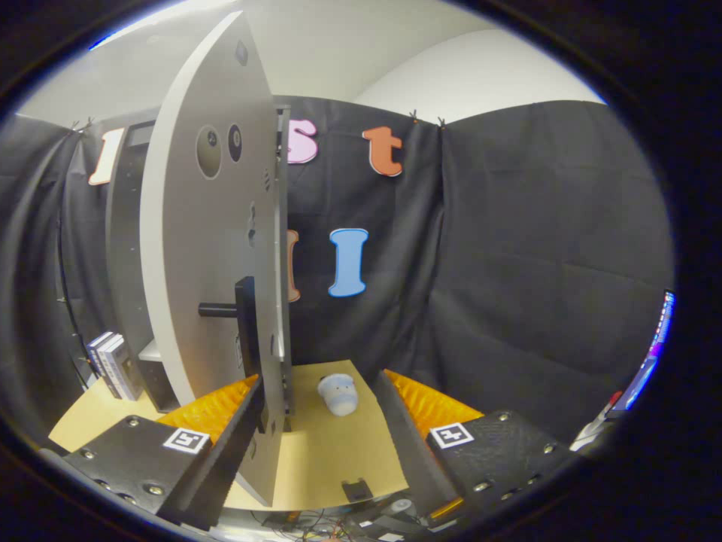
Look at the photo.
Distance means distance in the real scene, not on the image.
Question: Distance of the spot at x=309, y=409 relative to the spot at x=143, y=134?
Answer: 39.5 inches

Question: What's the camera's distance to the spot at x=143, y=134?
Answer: 12.4 inches

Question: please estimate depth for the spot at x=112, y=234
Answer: 13.2 inches

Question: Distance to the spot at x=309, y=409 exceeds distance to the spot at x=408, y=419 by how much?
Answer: 21.7 inches

